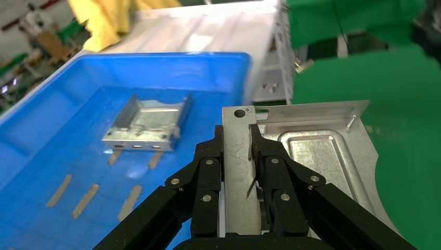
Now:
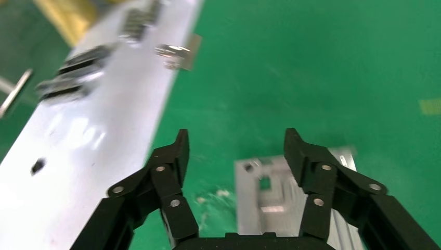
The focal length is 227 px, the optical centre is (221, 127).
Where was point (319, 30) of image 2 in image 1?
[389, 197]
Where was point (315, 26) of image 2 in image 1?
[386, 192]
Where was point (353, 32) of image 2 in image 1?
[419, 204]
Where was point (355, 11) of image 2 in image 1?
[417, 182]
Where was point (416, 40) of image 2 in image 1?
out of view
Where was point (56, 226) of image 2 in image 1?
out of view
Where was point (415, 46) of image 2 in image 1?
out of view
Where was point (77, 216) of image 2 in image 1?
out of view
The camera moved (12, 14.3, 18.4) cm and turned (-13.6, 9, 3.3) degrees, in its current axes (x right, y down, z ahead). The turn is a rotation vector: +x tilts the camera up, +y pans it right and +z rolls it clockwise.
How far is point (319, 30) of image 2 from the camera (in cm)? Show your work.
Same point in image 1: (389, 197)
Lens distortion: small
Corrected for the turn = (389, 197) rotated by (13.6, -9, -3.3) degrees = (336, 130)
Shift in y = 130 − 30 = 100 px
Pixels from centre = 130 − 127 = 3 px
Depth = (focal length × move down − pixels from centre × move ahead) / shift = (227 × 14.3 − 3 × 18.4) / 100 = (3246.1 − 55.2) / 100 = 3190.9 / 100 = 31.9 cm
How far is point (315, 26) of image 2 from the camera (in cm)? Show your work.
Same point in image 1: (386, 192)
Lens distortion: small
Corrected for the turn = (386, 192) rotated by (13.6, -9, -3.3) degrees = (334, 126)
Shift in y = 126 − 26 = 100 px
Pixels from centre = 126 − 127 = -1 px
Depth = (focal length × move down − pixels from centre × move ahead) / shift = (227 × 14.3 − (-1) × 18.4) / 100 = (3246.1 − (-18.4)) / 100 = 3264.5 / 100 = 32.6 cm
